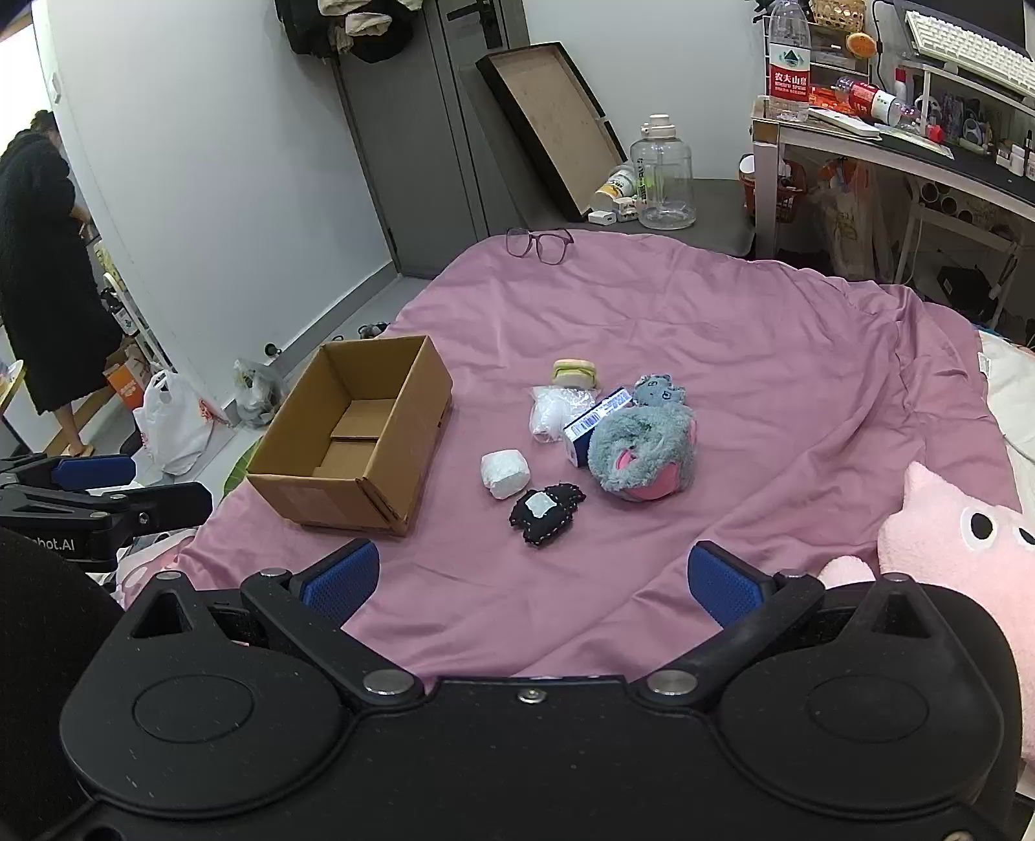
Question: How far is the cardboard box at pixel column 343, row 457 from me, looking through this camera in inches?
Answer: About 21.7 inches.

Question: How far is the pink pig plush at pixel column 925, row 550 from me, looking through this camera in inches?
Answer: About 10.9 inches.

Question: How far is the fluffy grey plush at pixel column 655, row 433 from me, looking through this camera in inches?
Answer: About 15.5 inches.

